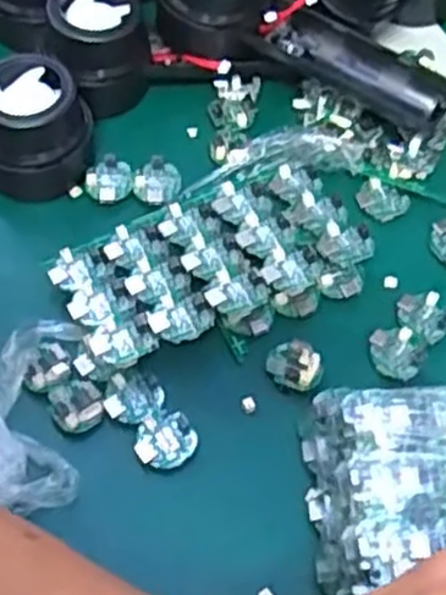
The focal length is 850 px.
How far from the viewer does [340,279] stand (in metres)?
0.401

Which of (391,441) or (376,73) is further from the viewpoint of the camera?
(376,73)

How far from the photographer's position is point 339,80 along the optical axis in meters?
0.442

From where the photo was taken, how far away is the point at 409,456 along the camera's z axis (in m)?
0.320

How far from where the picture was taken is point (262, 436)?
365 millimetres

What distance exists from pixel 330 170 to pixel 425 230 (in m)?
0.055

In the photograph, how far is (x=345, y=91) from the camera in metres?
0.445

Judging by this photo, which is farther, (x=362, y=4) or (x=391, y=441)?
(x=362, y=4)

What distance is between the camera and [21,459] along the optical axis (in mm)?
342

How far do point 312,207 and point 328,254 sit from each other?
31 mm

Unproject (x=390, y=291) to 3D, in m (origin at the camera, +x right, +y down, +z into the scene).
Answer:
(0.078, -0.003, 0.408)

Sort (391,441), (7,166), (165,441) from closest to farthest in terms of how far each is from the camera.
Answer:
(391,441) < (165,441) < (7,166)

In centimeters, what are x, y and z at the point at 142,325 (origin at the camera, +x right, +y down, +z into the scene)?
(-3.4, 1.2, 35.7)

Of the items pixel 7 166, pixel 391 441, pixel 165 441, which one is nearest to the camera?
pixel 391 441

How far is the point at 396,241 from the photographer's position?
0.421 metres

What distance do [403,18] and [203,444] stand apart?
280 millimetres

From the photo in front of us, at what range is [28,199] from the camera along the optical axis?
0.420 m

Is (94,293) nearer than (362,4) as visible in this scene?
Yes

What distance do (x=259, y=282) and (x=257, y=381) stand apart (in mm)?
44

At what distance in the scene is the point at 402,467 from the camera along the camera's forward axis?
318 millimetres

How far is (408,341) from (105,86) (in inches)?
7.74

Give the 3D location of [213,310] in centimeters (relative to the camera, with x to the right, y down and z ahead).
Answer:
(-0.5, 0.5, 36.7)

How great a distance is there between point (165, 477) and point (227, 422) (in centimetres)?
3.6
